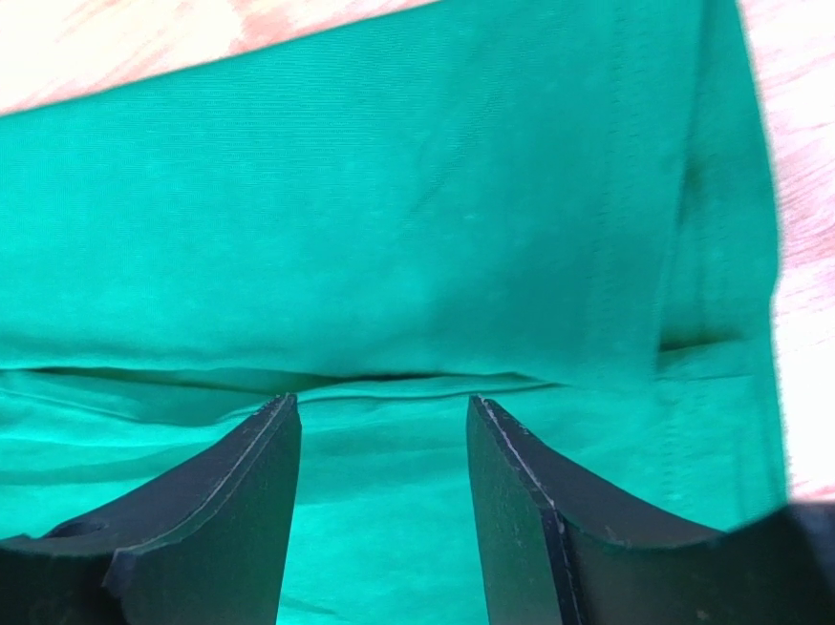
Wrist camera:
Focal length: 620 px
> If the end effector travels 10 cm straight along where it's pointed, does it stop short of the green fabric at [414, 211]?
no
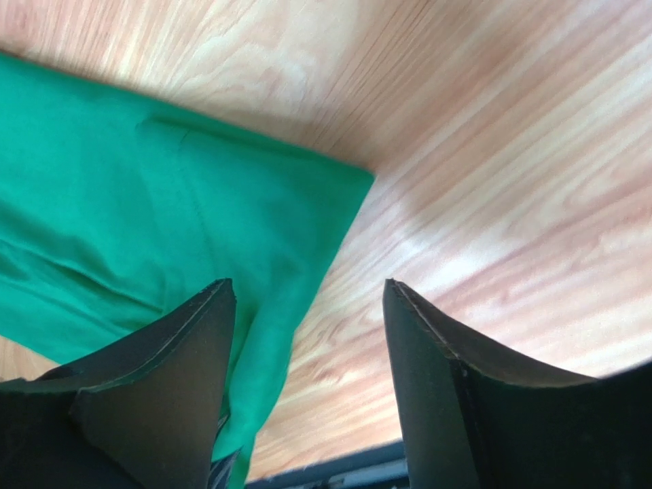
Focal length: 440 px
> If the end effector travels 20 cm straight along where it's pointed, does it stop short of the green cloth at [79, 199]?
no
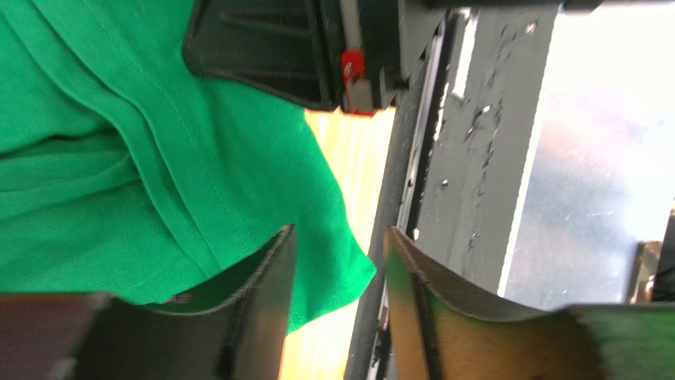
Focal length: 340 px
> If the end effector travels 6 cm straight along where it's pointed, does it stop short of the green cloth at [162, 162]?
no
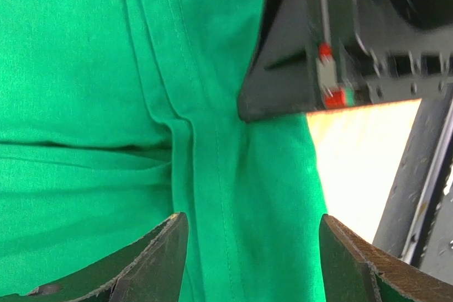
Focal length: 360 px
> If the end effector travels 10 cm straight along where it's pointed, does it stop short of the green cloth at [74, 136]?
no
